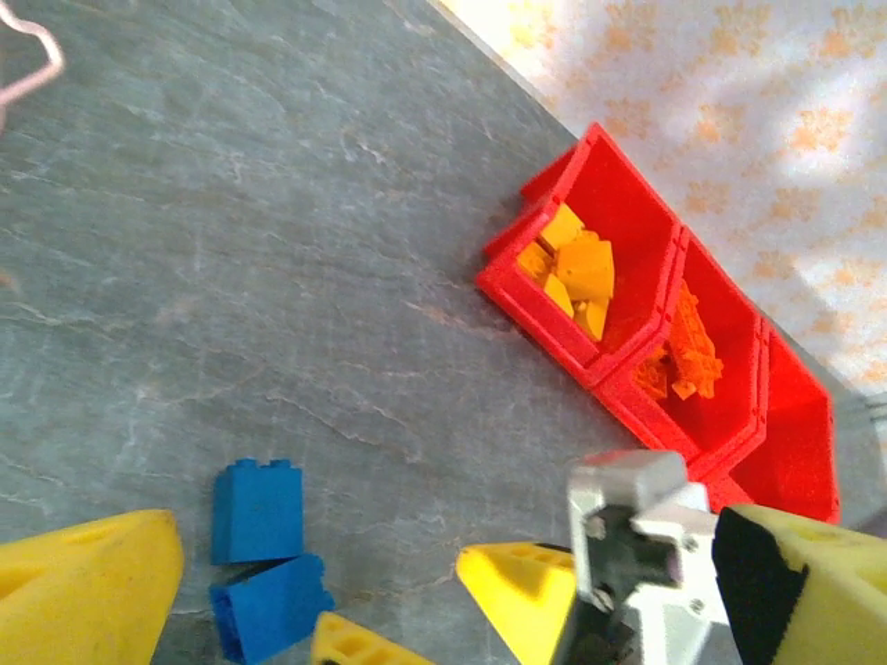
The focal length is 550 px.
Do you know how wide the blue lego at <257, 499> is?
That'd be about 4.1 centimetres.
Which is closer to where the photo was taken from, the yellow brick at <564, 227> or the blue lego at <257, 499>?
The blue lego is closer.
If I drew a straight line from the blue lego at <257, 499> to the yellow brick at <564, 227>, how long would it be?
Just about 30.9 centimetres.
